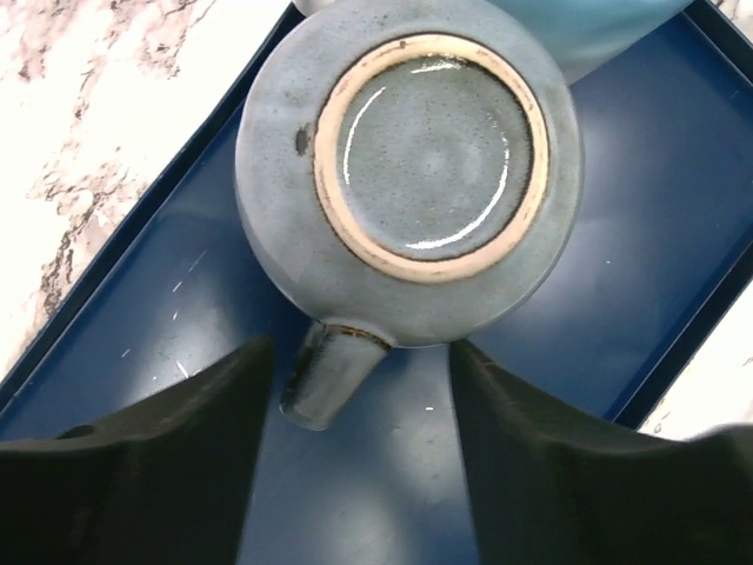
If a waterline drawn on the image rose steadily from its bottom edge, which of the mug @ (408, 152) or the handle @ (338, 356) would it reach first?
the handle

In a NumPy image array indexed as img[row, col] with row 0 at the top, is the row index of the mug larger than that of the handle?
no

